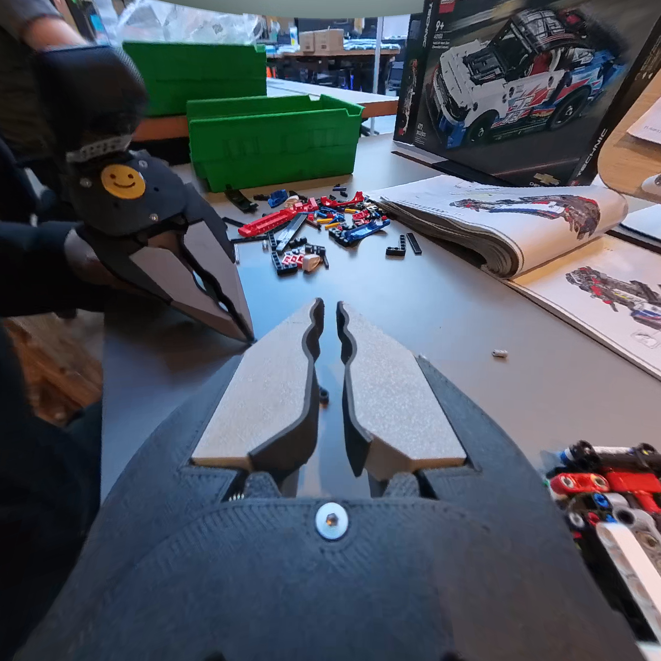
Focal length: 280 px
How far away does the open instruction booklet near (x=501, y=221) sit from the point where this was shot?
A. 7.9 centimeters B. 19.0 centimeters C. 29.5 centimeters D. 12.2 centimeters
C. 29.5 centimeters
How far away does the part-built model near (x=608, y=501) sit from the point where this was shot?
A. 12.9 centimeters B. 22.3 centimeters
A. 12.9 centimeters
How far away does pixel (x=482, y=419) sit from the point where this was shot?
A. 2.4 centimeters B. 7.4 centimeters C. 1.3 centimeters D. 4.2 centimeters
B. 7.4 centimeters
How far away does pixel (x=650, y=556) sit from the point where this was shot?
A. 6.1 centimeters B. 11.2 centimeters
B. 11.2 centimeters
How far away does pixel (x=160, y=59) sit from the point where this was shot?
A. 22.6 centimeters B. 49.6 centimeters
B. 49.6 centimeters
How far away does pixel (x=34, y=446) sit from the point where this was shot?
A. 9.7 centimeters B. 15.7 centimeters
B. 15.7 centimeters
